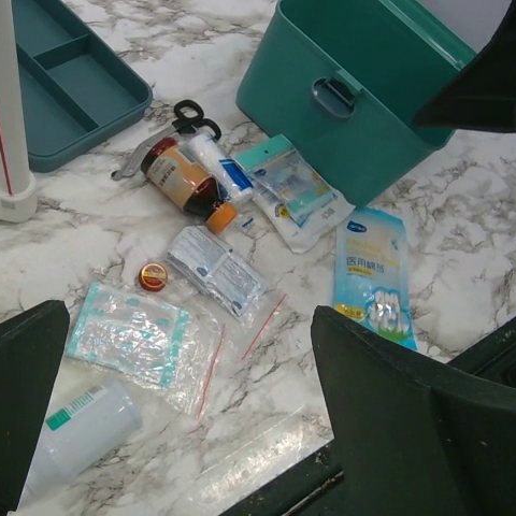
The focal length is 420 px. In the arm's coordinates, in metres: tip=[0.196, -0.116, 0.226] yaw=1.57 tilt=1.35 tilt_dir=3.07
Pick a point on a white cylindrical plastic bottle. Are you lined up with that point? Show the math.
White cylindrical plastic bottle: pixel (96, 424)
Spot straight below the gripper: (118, 394)
Offset right in the image: about -0.013 m
Offset up in the image: about -0.020 m
Image right, in the arm's axes = (cos(yaw), sin(yaw)) = (cos(1.57), sin(1.57)) = (0.001, 1.000)
Image up, in the arm's axes = (-sin(yaw), cos(yaw)) = (-1.000, 0.001)
Move = offset right * image right + offset up * image up = -0.013 * (0.001, 1.000) + (-0.020) * (-1.000, 0.001) = (0.020, -0.013) m
New position = tip + move = (0.196, -0.116) + (0.020, -0.013) = (0.216, -0.129) m
Length of the move = sqrt(0.020^2 + (-0.013)^2) = 0.024 m
Lined up (within 0.02 m)? 0.024 >= 0.02, so no
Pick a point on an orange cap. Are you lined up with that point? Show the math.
Orange cap: pixel (225, 214)
Spot straight below the gripper: (118, 394)
Offset right in the image: about 0.087 m
Offset up in the image: about 0.170 m
Image right, in the arm's axes = (cos(yaw), sin(yaw)) = (cos(1.57), sin(1.57)) = (0.001, 1.000)
Image up, in the arm's axes = (-sin(yaw), cos(yaw)) = (-1.000, 0.001)
Move = offset right * image right + offset up * image up = 0.087 * (0.001, 1.000) + 0.170 * (-1.000, 0.001) = (-0.170, 0.087) m
New position = tip + move = (0.196, -0.116) + (-0.170, 0.087) = (0.026, -0.029) m
Length of the move = sqrt((-0.170)^2 + 0.087^2) = 0.191 m
Lined up (within 0.02 m)? 0.191 >= 0.02, so no
